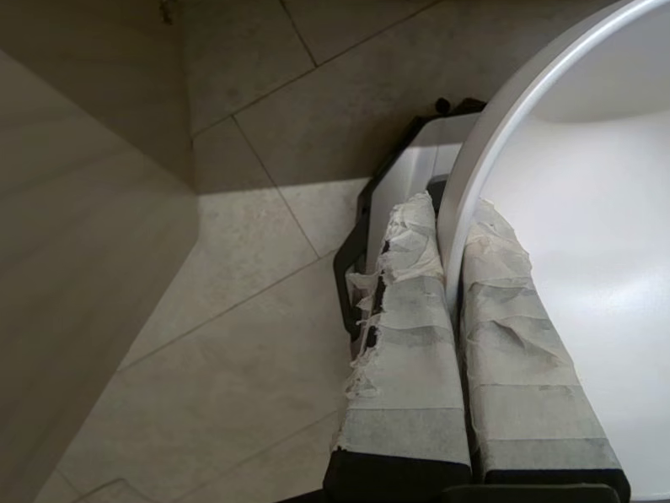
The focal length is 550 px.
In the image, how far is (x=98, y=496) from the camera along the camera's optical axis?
127.5cm

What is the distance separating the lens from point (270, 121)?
1053mm

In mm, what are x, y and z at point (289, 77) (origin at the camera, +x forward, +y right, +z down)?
(1031, -82, -323)

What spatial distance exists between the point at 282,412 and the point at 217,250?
0.399 metres

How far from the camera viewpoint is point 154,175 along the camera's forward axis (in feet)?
2.532

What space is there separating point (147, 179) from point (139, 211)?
0.057 m

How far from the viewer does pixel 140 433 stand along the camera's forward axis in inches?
48.57

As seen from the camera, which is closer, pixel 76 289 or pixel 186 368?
pixel 76 289

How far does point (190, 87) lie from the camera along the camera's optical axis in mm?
1029

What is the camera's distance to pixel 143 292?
0.708 meters

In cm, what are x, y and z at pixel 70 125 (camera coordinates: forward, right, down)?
(50.4, -22.8, -11.0)

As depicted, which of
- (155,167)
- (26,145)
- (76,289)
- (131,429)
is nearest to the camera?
(26,145)

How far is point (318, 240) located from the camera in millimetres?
1128

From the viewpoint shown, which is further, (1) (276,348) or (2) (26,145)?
(1) (276,348)

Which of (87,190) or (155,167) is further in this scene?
(155,167)

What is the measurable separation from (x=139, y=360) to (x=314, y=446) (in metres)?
0.432

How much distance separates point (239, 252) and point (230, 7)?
1.487ft

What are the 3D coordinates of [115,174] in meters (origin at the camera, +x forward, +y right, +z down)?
(0.612, -0.231, -0.082)

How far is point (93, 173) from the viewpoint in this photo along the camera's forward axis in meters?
0.553

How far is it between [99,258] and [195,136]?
539 millimetres

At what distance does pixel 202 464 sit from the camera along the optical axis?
4.172ft

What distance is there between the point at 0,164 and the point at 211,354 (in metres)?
0.846

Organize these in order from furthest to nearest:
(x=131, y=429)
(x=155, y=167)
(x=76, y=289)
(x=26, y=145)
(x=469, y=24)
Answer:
1. (x=131, y=429)
2. (x=469, y=24)
3. (x=155, y=167)
4. (x=76, y=289)
5. (x=26, y=145)
